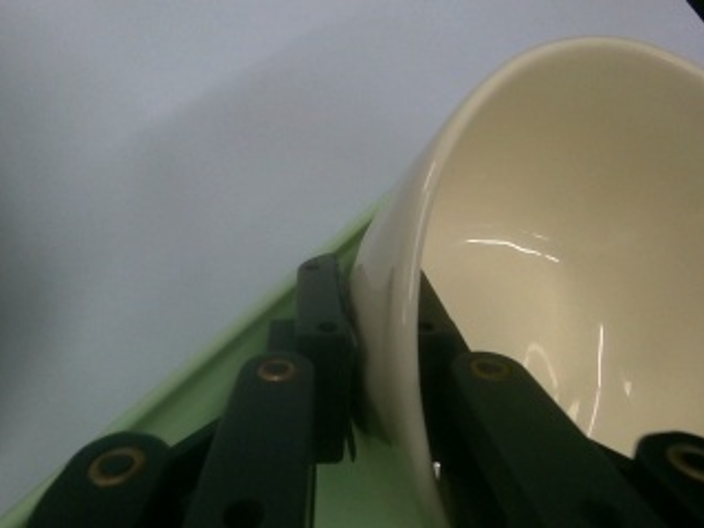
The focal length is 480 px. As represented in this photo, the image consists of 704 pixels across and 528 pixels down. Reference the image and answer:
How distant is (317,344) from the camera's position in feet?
0.247

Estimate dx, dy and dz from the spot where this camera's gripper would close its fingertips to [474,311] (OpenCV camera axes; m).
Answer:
(0.034, 0.006, 0.021)

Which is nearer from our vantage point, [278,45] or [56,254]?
[56,254]

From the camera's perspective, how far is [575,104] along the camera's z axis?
100mm

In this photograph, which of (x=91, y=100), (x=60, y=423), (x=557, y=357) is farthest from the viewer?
(x=557, y=357)

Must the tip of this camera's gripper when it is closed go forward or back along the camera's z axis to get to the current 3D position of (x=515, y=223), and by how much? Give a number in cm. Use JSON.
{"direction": "forward", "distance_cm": 2.1}

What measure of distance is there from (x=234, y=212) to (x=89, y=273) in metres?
0.040

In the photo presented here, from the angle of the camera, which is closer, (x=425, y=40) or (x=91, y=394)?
(x=91, y=394)

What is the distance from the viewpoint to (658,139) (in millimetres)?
106

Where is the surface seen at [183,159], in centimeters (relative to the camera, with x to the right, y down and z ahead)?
(-4.6, -2.8, 12.6)

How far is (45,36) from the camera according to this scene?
0.386 feet

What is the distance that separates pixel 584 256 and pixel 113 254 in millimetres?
124

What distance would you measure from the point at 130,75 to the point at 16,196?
45mm

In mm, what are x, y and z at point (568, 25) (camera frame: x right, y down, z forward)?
(95, -106, 219)

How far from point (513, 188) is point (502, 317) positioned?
37mm

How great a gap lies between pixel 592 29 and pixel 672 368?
171mm

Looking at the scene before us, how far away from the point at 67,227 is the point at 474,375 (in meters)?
0.098

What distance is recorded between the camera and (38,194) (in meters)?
0.108

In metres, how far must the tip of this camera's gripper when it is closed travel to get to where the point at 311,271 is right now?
0.019

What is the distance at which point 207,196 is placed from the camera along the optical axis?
127mm

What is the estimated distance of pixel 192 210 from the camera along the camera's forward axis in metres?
0.124

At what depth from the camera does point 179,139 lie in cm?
12.7

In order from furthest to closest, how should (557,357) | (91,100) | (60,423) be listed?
1. (557,357)
2. (91,100)
3. (60,423)

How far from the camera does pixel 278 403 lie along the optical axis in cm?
6.2

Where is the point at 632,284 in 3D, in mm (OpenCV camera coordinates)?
(73, 5, 130)

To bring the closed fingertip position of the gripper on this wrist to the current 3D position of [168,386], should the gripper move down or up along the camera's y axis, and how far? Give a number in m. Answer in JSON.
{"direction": "down", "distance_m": 0.019}

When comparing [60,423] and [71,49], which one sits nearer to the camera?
[60,423]
